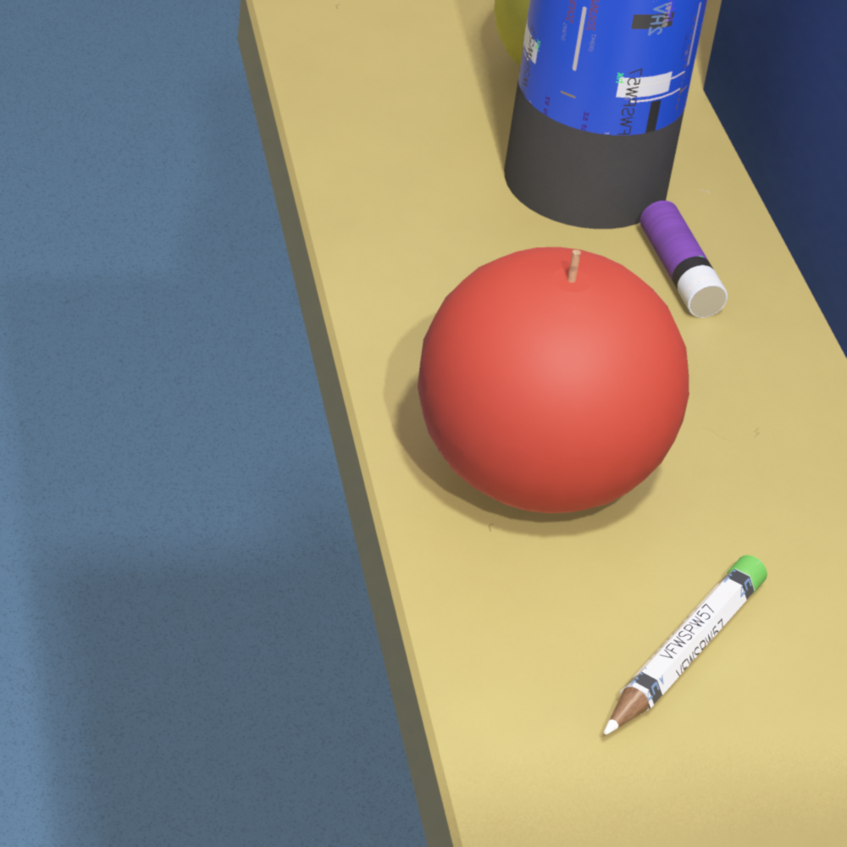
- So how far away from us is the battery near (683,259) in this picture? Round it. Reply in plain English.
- The battery near (683,259) has a depth from the camera of 90 cm.
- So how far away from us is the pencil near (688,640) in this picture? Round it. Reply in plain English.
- The pencil near (688,640) has a depth from the camera of 76 cm.
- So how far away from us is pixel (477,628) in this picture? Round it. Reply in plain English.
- Pixel (477,628) has a depth from the camera of 77 cm.
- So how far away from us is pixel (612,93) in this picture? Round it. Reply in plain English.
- Pixel (612,93) has a depth from the camera of 90 cm.
